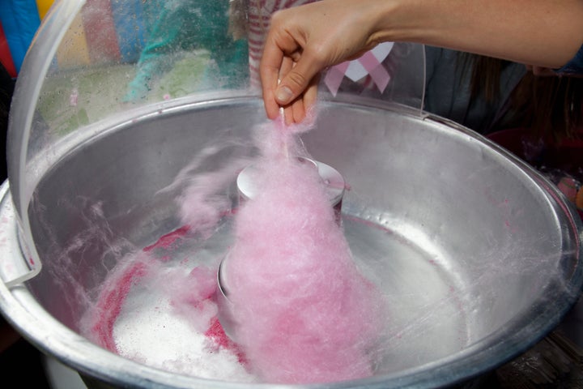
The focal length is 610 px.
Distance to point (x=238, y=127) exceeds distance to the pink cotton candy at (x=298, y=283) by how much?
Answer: 22.1 cm
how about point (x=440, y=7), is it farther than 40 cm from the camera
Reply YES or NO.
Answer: YES
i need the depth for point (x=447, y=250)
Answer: 82.4 cm
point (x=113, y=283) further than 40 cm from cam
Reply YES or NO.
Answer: YES
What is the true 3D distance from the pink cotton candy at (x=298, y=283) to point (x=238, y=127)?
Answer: 30.3 cm
